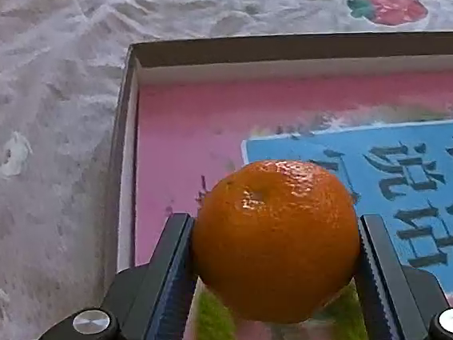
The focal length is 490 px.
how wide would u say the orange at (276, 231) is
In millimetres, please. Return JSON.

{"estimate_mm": 38}

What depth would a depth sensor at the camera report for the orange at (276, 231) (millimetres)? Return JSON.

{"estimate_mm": 102}

